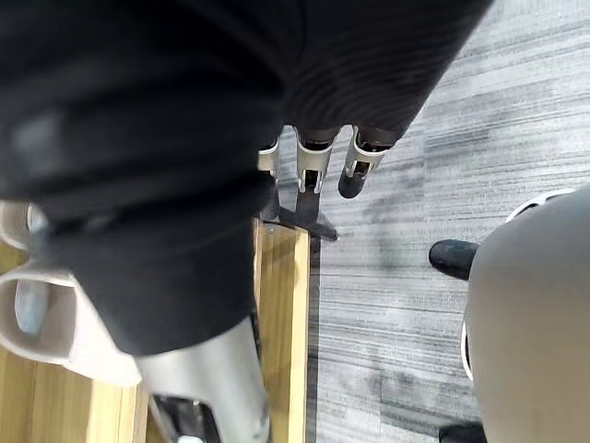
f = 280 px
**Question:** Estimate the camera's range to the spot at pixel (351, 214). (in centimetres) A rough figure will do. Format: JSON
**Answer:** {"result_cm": 61}

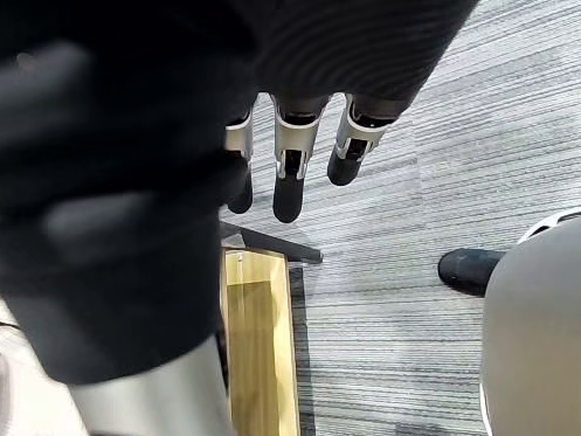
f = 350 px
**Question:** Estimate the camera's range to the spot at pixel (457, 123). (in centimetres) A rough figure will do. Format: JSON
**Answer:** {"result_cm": 57}

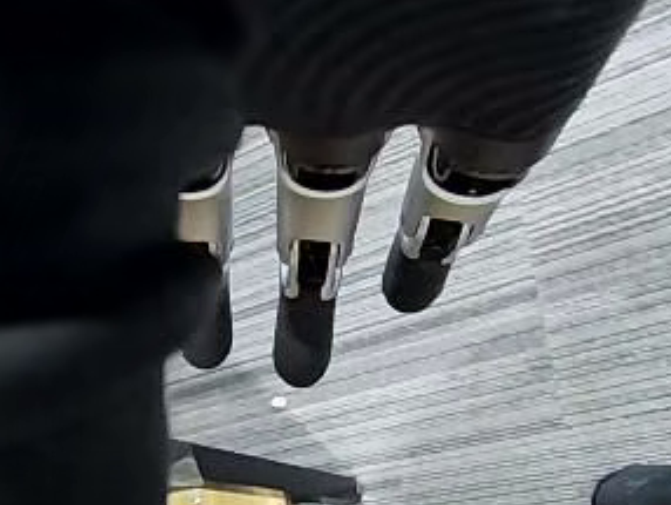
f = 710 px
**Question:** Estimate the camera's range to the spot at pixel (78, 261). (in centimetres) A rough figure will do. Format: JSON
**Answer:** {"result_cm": 5}

